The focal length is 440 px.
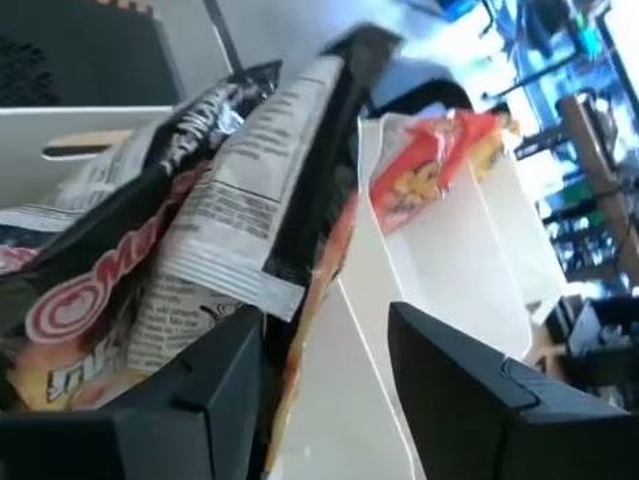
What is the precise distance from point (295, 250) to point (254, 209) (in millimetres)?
14

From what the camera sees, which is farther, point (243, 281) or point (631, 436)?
point (243, 281)

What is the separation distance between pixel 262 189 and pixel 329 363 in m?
0.12

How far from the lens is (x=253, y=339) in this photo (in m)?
0.09

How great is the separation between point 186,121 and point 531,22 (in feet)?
12.70

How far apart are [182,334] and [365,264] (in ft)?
0.72

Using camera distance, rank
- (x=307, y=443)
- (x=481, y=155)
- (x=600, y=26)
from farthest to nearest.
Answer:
(x=600, y=26), (x=481, y=155), (x=307, y=443)

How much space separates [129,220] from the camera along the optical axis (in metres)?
0.10

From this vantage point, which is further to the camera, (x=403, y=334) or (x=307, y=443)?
(x=307, y=443)

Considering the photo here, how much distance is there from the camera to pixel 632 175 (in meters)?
1.52

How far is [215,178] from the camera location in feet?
0.34

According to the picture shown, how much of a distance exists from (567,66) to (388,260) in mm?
3502

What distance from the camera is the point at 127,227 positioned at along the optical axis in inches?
3.80

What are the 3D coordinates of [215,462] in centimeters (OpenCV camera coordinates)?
(-1.5, 3.2, 6.1)

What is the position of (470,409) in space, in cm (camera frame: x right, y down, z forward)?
(2.3, 2.6, 6.9)

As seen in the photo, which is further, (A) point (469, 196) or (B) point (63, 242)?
(A) point (469, 196)

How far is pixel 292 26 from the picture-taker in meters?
2.07

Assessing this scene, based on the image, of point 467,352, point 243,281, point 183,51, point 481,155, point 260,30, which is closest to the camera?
point 467,352

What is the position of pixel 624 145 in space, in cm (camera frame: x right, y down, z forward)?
(101.1, -31.3, 154.4)

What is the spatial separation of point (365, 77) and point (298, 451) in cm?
18.0

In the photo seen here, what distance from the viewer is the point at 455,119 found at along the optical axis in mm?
340

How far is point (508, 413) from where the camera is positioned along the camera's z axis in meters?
0.06

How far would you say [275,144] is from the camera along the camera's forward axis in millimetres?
108
